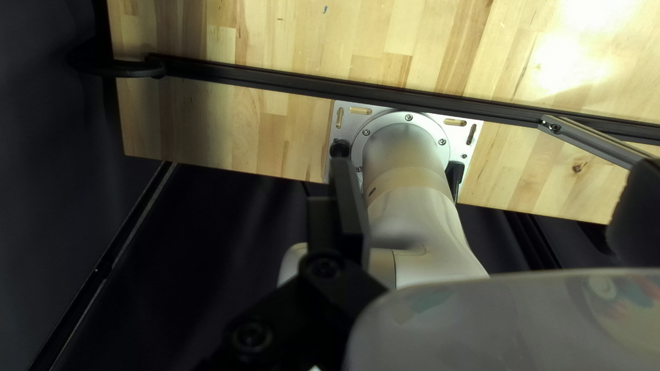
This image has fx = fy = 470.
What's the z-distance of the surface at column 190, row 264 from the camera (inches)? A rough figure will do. 32 inches
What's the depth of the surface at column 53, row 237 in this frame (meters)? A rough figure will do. 0.62 meters
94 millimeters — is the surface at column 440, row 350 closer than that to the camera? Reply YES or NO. YES
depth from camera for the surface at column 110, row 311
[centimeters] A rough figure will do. 72 centimeters
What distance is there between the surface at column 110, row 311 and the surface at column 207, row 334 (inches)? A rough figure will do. 6 inches
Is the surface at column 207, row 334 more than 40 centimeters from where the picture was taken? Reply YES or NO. YES
